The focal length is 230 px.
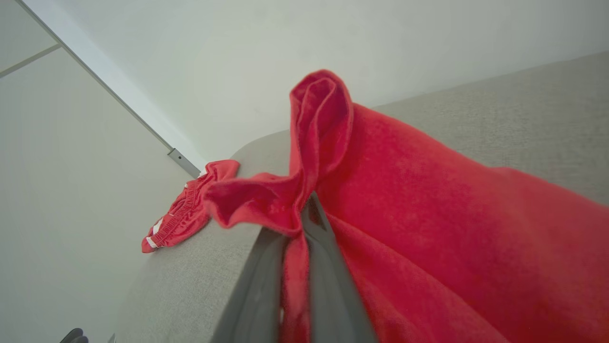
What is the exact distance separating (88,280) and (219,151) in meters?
0.661

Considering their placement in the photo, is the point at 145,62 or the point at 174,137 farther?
the point at 174,137

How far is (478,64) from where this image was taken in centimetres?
39.0

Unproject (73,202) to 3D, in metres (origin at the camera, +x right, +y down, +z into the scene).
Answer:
(-0.810, 0.046, 0.776)

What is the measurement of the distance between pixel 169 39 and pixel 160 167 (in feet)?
1.736

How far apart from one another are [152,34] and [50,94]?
441 millimetres

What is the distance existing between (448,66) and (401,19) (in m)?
0.119

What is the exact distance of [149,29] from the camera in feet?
2.178

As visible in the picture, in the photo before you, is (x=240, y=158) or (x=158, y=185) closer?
(x=240, y=158)

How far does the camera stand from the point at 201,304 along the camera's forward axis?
26.4 centimetres

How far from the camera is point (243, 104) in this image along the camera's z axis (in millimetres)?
721

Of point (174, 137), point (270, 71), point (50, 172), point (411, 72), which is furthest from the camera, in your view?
point (174, 137)

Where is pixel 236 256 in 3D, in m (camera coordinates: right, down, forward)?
(-0.082, 0.079, 0.275)

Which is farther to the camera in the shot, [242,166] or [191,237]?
[242,166]

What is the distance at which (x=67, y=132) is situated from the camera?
77.8cm

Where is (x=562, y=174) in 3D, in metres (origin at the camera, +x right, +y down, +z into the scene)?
(0.158, -0.009, 0.136)

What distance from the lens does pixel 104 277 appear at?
82.1 centimetres

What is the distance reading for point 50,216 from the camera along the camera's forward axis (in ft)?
2.387

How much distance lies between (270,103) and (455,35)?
0.458m

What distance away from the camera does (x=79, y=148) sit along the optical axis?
80.0cm

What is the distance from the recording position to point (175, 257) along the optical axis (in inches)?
14.93

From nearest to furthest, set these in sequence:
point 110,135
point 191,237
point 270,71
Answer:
1. point 191,237
2. point 270,71
3. point 110,135

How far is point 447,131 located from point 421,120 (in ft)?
0.132
